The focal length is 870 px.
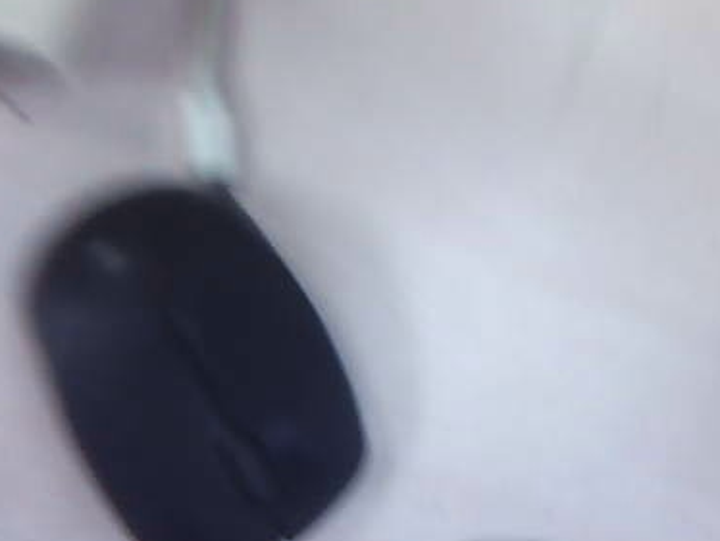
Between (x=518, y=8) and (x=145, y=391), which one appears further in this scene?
(x=518, y=8)

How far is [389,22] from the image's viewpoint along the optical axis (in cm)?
25.9

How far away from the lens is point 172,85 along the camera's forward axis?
0.806 feet

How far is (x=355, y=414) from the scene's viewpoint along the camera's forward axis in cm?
22.6

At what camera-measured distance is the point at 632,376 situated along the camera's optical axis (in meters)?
0.259

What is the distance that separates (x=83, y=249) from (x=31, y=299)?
0.017 meters

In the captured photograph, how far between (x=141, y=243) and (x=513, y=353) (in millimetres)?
108

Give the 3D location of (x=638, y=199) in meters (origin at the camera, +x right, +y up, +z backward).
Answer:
(0.087, 0.022, -0.266)

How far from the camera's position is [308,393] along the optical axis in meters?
0.217

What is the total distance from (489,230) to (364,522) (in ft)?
0.289

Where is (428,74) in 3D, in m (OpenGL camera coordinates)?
(0.020, 0.059, -0.259)

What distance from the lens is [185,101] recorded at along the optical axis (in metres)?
0.246

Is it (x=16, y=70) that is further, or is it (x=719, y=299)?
(x=719, y=299)

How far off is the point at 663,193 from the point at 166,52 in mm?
155

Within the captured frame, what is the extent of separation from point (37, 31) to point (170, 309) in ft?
0.236

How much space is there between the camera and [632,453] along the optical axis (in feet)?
0.842

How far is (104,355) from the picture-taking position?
0.209 m

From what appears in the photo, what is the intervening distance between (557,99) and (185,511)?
0.157m

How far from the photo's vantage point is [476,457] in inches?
9.78

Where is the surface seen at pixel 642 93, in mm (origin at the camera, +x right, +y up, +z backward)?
(91, 57, -271)

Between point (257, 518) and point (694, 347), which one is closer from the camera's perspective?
point (257, 518)

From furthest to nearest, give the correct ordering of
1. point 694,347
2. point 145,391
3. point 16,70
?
point 694,347 > point 16,70 > point 145,391

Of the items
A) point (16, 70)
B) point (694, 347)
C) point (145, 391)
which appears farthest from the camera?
point (694, 347)
